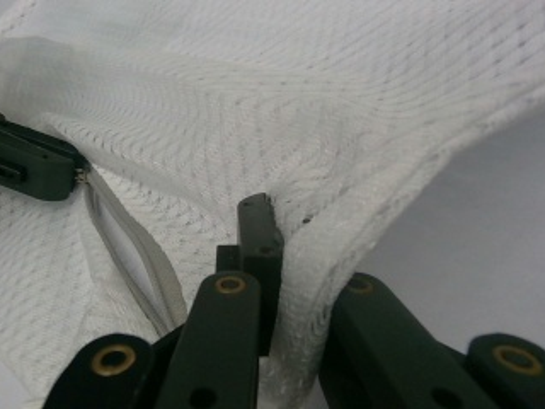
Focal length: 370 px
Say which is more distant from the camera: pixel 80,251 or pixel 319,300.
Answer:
pixel 80,251
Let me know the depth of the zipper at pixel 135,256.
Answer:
15.5 cm
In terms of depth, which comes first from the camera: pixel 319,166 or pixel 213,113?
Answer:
pixel 319,166
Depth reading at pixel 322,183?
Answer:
11.0 cm
